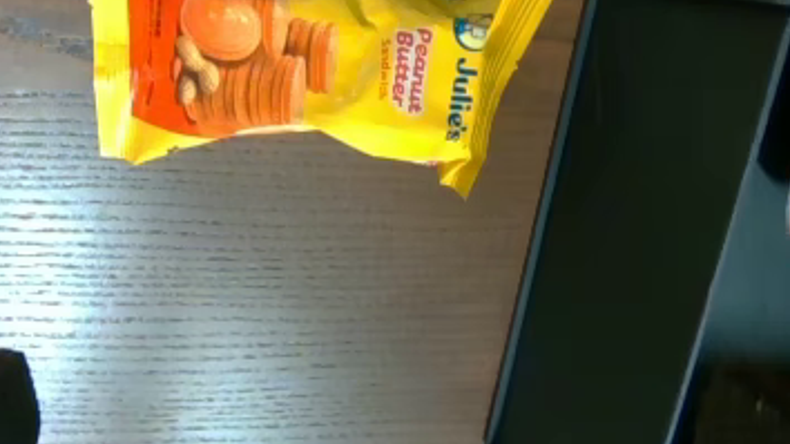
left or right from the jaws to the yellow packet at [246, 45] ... Left.
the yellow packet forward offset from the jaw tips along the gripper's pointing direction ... 10 centimeters.
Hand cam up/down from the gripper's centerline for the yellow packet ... Up.
